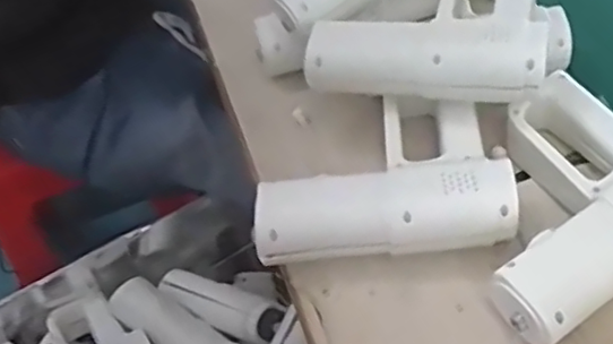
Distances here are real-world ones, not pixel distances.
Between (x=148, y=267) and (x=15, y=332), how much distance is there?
8.37 inches

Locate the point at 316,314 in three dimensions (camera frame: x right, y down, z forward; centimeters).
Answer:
(0.8, 11.1, 53.1)

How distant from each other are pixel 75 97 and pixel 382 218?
1.731 feet

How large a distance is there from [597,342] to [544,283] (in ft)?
0.20

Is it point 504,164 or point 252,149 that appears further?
point 252,149

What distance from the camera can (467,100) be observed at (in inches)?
22.63

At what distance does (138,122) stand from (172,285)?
266 mm

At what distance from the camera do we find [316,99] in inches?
26.52

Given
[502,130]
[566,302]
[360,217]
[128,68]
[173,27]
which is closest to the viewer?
[566,302]

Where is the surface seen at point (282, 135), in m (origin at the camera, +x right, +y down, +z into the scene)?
(-0.024, -0.037, 0.666)

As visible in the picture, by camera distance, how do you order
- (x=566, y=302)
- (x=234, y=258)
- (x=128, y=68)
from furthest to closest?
(x=234, y=258), (x=128, y=68), (x=566, y=302)

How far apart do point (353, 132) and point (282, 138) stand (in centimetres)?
7.1

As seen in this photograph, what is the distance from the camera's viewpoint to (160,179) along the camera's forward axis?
998 mm

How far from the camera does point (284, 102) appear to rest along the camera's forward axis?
0.69 meters

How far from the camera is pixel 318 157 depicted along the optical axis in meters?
0.66

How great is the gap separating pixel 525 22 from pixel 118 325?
0.71 meters

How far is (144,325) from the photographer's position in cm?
96.7

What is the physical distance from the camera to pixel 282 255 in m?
0.54

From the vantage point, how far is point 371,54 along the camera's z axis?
58.5cm

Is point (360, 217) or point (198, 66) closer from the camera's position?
point (360, 217)

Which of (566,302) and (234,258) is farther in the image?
(234,258)

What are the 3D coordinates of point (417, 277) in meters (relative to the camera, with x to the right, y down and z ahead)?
(0.090, 0.085, 0.535)

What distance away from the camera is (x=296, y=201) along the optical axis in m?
0.54
